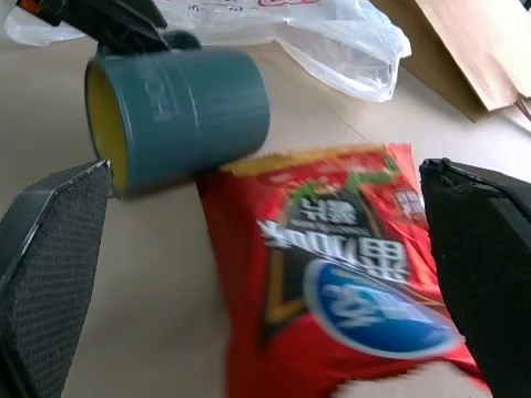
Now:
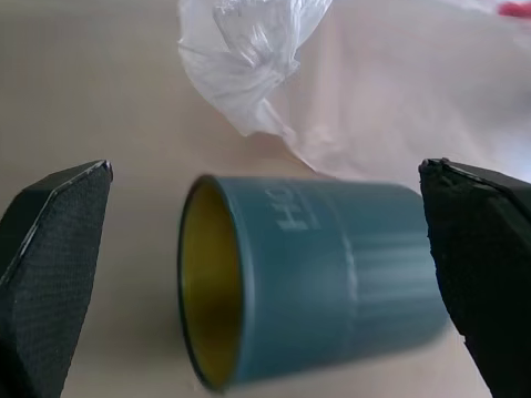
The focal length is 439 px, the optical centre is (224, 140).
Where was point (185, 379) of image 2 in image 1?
hidden
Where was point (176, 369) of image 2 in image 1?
hidden
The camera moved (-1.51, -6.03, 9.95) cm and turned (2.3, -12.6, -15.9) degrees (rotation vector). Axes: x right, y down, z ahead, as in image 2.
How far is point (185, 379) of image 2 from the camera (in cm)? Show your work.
Same point in image 1: hidden, so can't triangulate
Estimated depth ≈ 14.1 cm
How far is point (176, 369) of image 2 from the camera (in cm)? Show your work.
Same point in image 1: hidden, so can't triangulate
Estimated depth ≈ 14.2 cm
